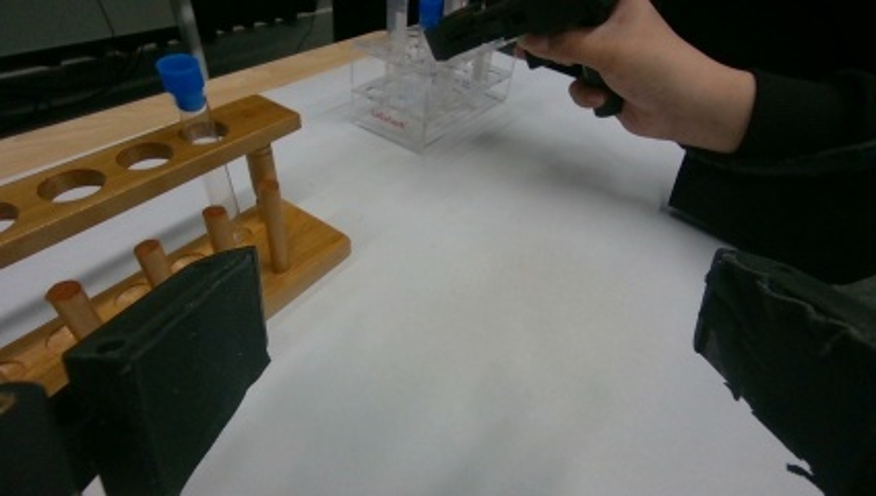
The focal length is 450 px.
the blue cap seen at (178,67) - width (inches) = 0.6
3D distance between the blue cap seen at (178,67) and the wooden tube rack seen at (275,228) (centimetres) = 8.2
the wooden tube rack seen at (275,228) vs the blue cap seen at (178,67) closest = blue cap
